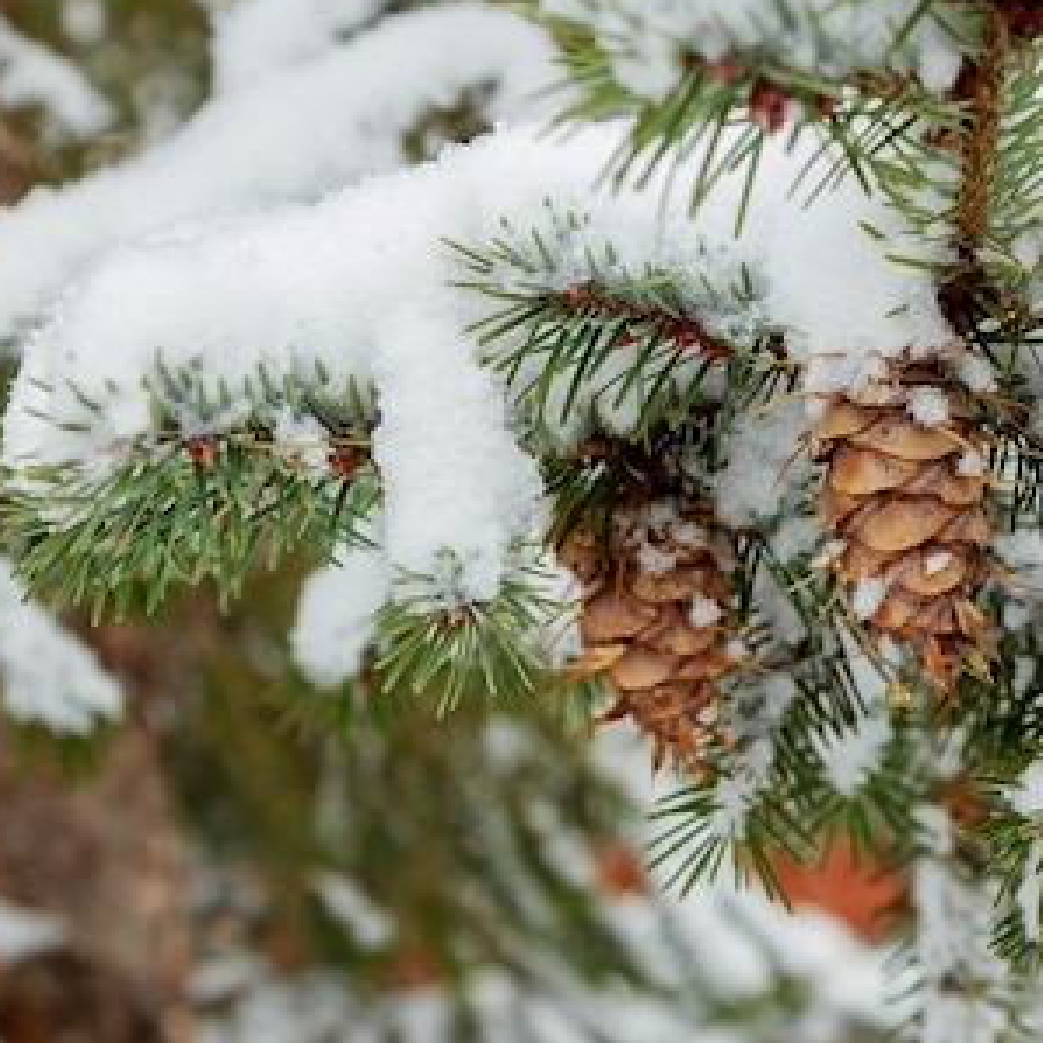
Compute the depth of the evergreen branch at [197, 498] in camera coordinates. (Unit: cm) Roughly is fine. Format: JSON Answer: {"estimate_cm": 45}
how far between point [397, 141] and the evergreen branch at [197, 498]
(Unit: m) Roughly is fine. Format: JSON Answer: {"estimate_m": 0.22}
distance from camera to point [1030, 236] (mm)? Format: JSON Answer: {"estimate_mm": 437}
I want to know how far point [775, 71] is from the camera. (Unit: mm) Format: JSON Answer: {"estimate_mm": 360}
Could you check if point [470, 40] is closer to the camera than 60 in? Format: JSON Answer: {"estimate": true}
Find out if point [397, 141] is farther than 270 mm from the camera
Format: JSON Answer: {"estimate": true}
